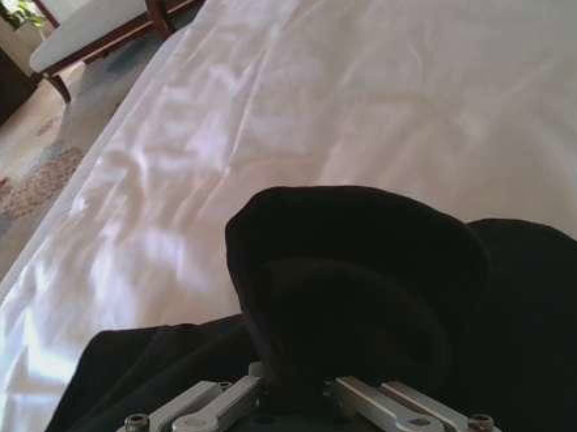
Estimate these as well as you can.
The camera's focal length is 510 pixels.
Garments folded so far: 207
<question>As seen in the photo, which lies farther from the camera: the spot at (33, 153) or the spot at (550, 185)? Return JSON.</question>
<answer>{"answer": "spot at (33, 153)"}</answer>
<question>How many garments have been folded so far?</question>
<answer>So far, 207 garments have been folded.</answer>
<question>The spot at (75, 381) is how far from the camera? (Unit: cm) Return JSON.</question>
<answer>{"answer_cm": 34.5}</answer>
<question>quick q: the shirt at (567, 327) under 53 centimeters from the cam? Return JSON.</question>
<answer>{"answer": true}</answer>
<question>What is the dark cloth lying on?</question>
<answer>A white sheet</answer>
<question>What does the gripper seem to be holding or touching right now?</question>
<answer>The gripper seems to be holding a piece of black fabric.</answer>
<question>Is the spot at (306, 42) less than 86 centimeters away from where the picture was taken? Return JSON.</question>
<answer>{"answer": true}</answer>
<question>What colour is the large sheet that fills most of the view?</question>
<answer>White</answer>
